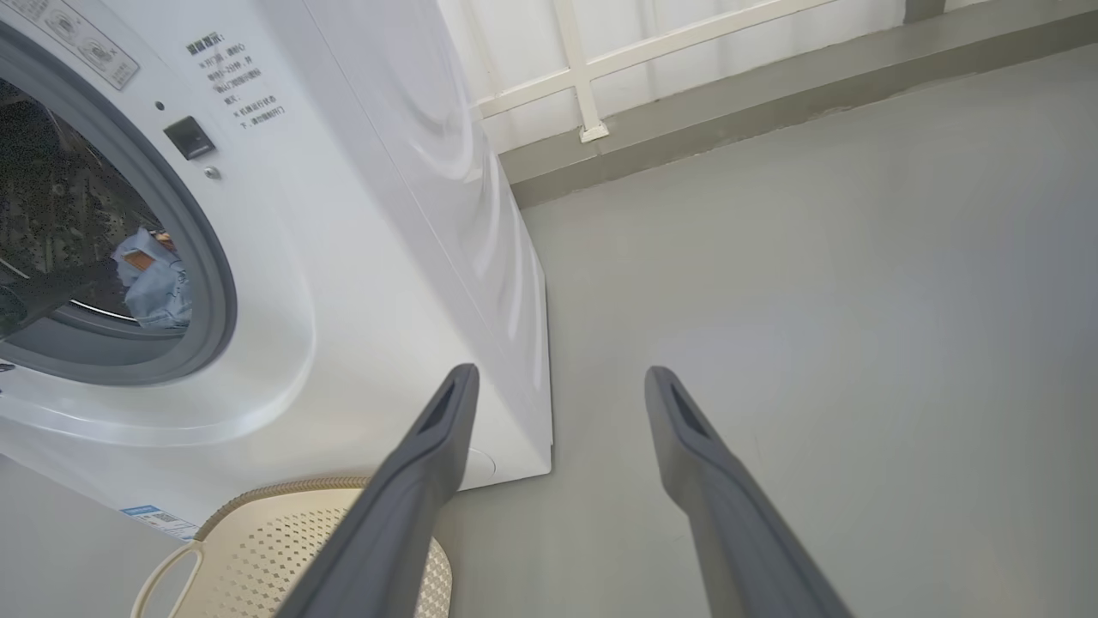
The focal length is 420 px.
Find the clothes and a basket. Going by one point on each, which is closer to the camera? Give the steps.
Clothes: pixel (155, 287), depth ≈ 36.9 cm
Basket: pixel (300, 548), depth ≈ 48.7 cm
Compare the depths: 36.9 < 48.7
Closer to the camera: clothes
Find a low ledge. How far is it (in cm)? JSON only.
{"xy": [729, 94], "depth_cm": 88.9}
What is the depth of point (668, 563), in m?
0.367
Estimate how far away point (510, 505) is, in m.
0.463
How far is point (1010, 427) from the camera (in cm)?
34.3
